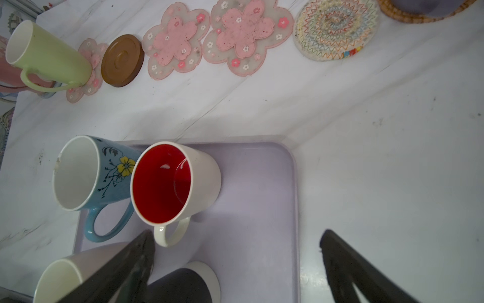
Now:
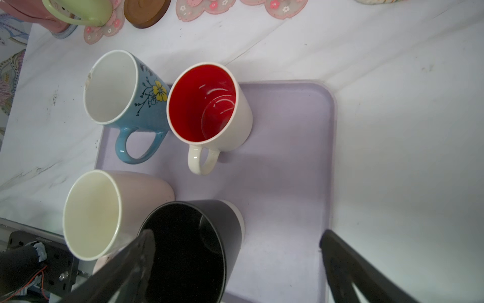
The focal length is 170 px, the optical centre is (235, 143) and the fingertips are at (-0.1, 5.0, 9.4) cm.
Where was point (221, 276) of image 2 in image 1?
out of view
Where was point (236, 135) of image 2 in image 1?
[204, 199]
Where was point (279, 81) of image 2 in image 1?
[243, 139]
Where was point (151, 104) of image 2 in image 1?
[117, 183]
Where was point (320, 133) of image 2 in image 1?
[284, 190]
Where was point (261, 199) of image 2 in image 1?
[234, 259]
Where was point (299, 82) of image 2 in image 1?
[260, 141]
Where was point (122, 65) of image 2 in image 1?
[86, 150]
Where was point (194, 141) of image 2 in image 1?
[158, 222]
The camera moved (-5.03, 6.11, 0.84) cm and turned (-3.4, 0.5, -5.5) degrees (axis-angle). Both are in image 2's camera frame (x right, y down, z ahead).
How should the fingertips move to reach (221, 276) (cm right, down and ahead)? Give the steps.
In image 1: out of view, so can't triangulate
Depth ≈ 18.1 cm
Right of the camera ≈ -1.5 cm
Down from the camera ≈ 13.3 cm
From the fingertips = (right, down, depth) - fingertips = (-1.5, 13.3, 18.1) - (-0.1, 5.0, 9.4) = (-1.4, 8.3, 8.7) cm
Between the fingers? no
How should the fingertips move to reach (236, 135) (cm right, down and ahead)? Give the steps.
In image 1: (204, 199)
Lens distortion: small
Corrected for the turn = (204, 199) rotated by (3.4, -0.5, 5.5) degrees = (198, 185)
Parallax in y = 185 - 135 = 50 px
Pixels from centre = 185 - 143 = 42 px
Depth = (focal length · move down - pixels from centre · move ahead) / parallax = (170 · 6.11 - 42 · 0.84) / 50 = (1038.7 - 35.28) / 50 = 1003.42 / 50 = 20.1 cm
Right of the camera = (x - centre x) · depth / focal length = (236 - 235) · 20.1 / 170 = 0.1 cm
Down from the camera = (y - centre y) · depth / focal length = (135 - 143) · 20.1 / 170 = -0.9 cm
From the fingertips = (right, down, depth) - fingertips = (0.1, -0.9, 20.1) - (-0.1, 5.0, 9.4) = (0.2, -5.9, 10.7) cm
Between the fingers? no
